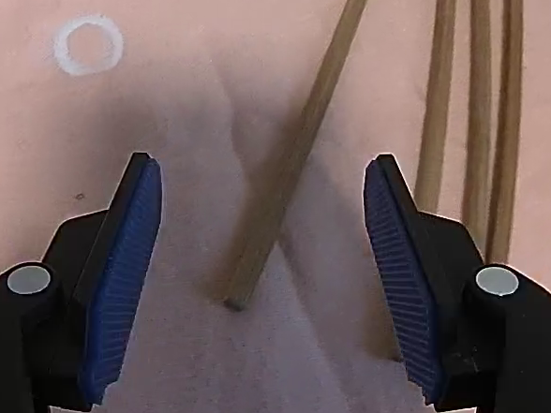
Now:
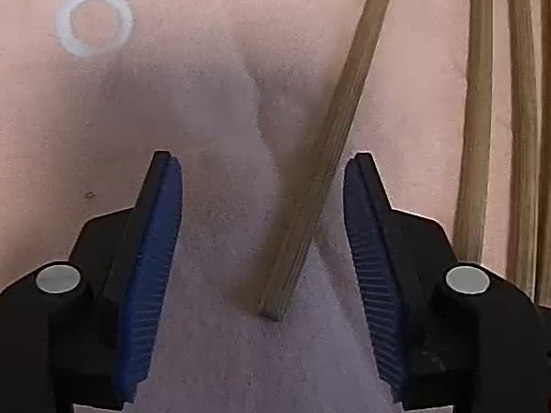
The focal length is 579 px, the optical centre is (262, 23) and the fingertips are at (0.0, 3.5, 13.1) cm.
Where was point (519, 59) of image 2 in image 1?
[478, 83]
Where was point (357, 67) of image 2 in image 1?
[323, 90]
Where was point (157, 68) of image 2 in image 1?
[143, 87]
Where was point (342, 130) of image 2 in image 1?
[305, 146]
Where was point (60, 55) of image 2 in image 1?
[57, 74]
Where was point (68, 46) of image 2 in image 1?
[65, 66]
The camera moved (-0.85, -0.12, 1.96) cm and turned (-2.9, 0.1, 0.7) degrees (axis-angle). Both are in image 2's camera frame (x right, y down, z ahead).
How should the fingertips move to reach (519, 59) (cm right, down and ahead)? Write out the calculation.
In image 1: (478, 83)
Lens distortion: too large to triangulate
Estimated depth ≈ 18.4 cm
Right of the camera ≈ 8.8 cm
Down from the camera ≈ 1.2 cm
Offset = (right, down, depth) − fingertips = (8.8, 1.2, 18.4) − (0.0, 3.5, 13.1) = (8.8, -2.3, 5.3) cm
If I closed now, would that point be between the fingertips? no
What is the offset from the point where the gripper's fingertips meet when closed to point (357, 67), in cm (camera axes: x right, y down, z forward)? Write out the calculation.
In image 1: (323, 90)
Lens distortion: small
Corrected for the turn = (323, 90) rotated by (2.9, -0.1, -0.7) degrees = (322, 60)
Parallax in x = 322 − 357 = -35 px
Pixels from centre = 322 − 262 = 60 px
Depth = (focal length × move right − pixels from centre × move ahead) ÷ parallax = (579 × (-0.85) − 60 × 1.96) ÷ (-35) = (-492.15 − 117.6) ÷ (-35) = -609.75 ÷ (-35) = 17.4 cm
Right of the camera = (x − centre x) × depth ÷ focal length = (357 − 262) × 17.4 ÷ 579 = 2.9 cm
Down from the camera = (y − centre y) × depth ÷ focal length = (67 − 23) × 17.4 ÷ 579 = 1.3 cm
Offset = (right, down, depth) − fingertips = (2.9, 1.3, 17.4) − (0.0, 3.5, 13.1) = (2.9, -2.2, 4.3) cm
If I closed now, would that point be between the fingertips? no
